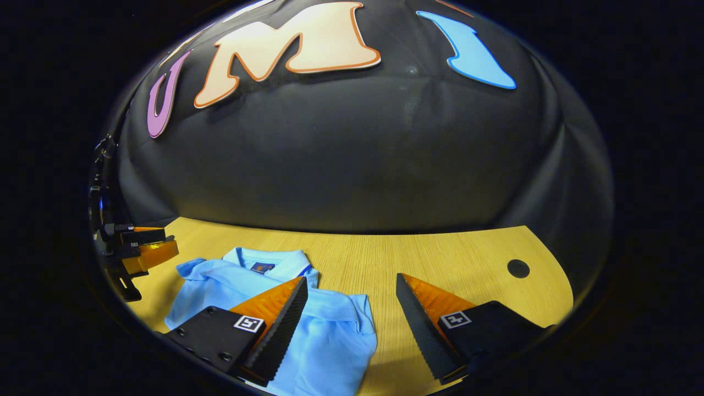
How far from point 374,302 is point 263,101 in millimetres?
374

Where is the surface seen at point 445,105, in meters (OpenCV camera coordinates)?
(0.141, -0.167, 0.201)

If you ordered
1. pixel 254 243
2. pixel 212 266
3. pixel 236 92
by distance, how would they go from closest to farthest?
1. pixel 236 92
2. pixel 212 266
3. pixel 254 243

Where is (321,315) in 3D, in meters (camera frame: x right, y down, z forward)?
(-0.038, 0.154, 0.170)

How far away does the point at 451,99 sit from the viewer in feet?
0.635

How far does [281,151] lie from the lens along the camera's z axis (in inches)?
10.23

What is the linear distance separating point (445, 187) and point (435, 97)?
0.565 ft

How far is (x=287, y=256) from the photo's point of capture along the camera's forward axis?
0.282 meters

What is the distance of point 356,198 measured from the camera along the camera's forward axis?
0.297 metres

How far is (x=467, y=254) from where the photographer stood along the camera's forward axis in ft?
0.818

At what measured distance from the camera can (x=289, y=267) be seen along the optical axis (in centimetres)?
25.3

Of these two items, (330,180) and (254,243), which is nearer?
(330,180)

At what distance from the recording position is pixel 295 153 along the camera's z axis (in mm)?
261

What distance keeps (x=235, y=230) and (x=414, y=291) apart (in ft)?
1.419

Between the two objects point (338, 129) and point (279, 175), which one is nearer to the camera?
point (338, 129)

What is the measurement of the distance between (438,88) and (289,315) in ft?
1.112

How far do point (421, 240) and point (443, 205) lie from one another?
0.084 meters

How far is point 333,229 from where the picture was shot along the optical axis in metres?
0.341

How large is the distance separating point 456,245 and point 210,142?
532 millimetres

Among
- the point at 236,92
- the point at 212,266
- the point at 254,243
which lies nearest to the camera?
the point at 236,92

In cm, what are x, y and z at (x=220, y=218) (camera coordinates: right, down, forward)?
(-34.4, 4.5, 36.1)

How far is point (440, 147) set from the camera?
237 mm

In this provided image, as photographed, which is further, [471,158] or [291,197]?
[291,197]
